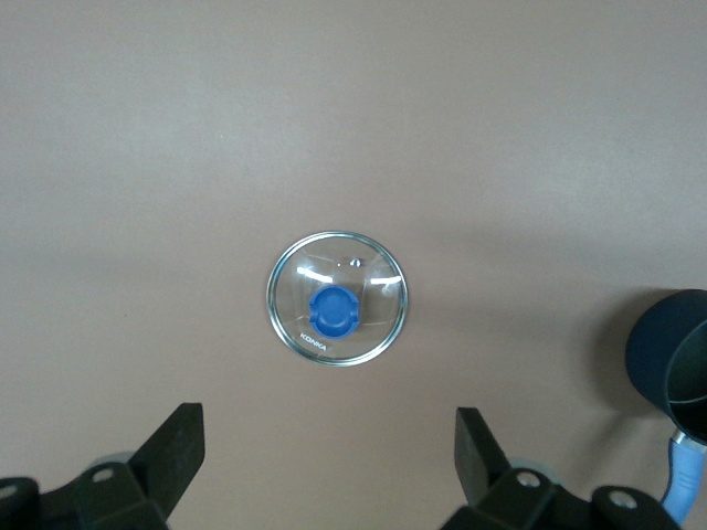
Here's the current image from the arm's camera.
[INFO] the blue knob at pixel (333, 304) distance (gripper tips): 0.32 metres
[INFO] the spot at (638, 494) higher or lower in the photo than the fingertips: lower
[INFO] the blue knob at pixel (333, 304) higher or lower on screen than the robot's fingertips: higher
